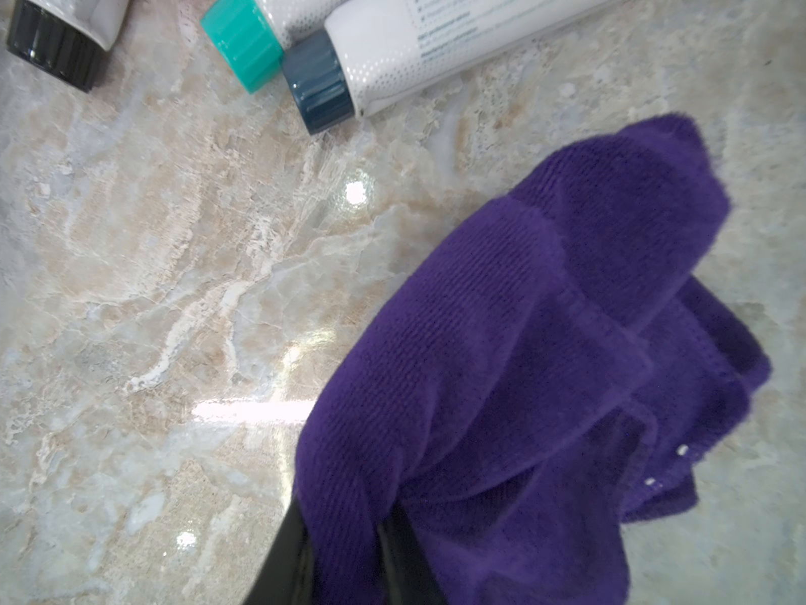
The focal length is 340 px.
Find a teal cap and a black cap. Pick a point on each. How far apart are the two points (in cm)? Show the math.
Teal cap: pixel (235, 23), depth ≈ 11.8 cm
Black cap: pixel (309, 66), depth ≈ 11.6 cm
Offset in the image plane ≈ 3.0 cm
Depth offset = 11.8 - 11.6 = 0.2 cm
Distance = √(offset in the image plane² + depth offset²) = √(3.0² + 0.2²) = 3.0 cm
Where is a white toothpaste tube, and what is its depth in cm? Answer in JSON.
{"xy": [386, 47], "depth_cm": 11.5}
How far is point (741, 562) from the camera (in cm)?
16.0
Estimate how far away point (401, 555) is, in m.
0.07
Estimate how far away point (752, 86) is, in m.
0.12
